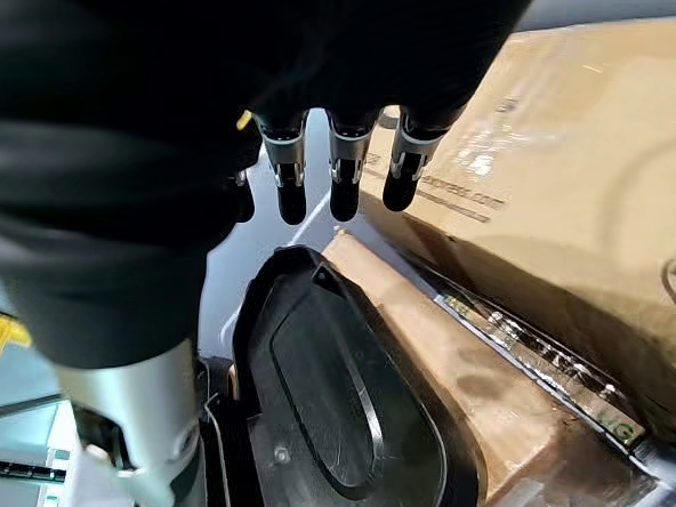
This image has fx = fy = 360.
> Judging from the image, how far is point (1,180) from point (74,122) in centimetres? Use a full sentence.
The segment joining point (1,180) and point (74,122) has a length of 1.1 centimeters.
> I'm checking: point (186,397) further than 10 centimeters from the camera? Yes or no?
no
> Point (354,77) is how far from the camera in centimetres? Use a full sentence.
Judging by eye, point (354,77) is 7.8 centimeters from the camera.
